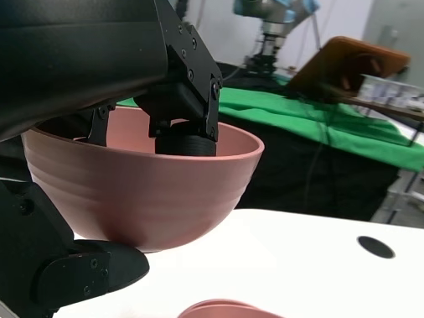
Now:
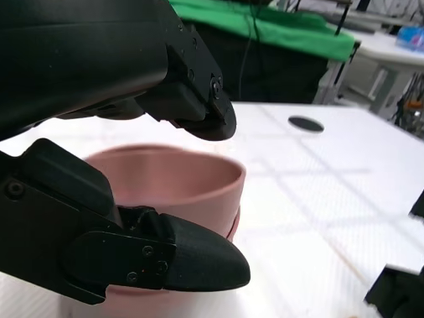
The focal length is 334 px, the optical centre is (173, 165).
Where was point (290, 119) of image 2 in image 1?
[359, 239]
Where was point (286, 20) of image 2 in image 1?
[358, 127]
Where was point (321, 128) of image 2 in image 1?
[391, 254]
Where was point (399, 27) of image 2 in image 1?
out of view
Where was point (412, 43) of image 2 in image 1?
out of view
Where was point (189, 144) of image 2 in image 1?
[262, 259]
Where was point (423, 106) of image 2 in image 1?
out of view
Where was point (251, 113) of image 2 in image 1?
[320, 227]
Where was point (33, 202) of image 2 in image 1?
on the gripper
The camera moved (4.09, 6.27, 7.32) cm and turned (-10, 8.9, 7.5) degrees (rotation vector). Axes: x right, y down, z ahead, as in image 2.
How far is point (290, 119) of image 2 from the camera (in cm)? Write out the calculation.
In image 1: (359, 239)
Lens distortion: small
Corrected for the turn = (359, 239) rotated by (10, -8.9, -7.5) degrees = (297, 157)
Disparity in y = 157 - 119 = 38 px
Pixels from centre = 157 - 165 = -8 px
Depth = (focal length * move down - pixels from centre * move ahead) / disparity = (334 * 6.27 - (-8) * 7.32) / 38 = (2094.18 - (-58.56)) / 38 = 2152.74 / 38 = 56.7 cm
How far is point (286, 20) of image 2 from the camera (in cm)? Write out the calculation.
In image 1: (358, 127)
Lens distortion: small
Corrected for the turn = (358, 127) rotated by (10, -8.9, -7.5) degrees = (291, 51)
Disparity in y = 51 - 20 = 31 px
Pixels from centre = 51 - 165 = -114 px
Depth = (focal length * move down - pixels from centre * move ahead) / disparity = (334 * 6.27 - (-114) * 7.32) / 31 = (2094.18 - (-834.48)) / 31 = 2928.66 / 31 = 94.5 cm
